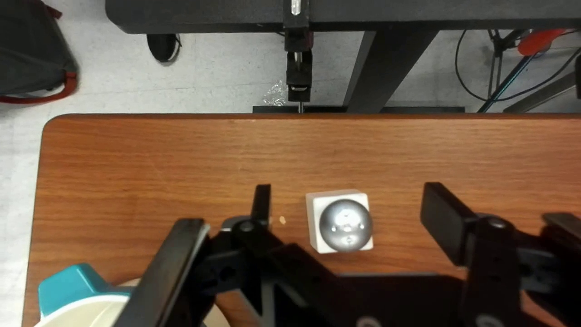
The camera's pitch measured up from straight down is 9 degrees.
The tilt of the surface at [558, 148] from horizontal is 0 degrees.
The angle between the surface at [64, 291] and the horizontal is 14 degrees.
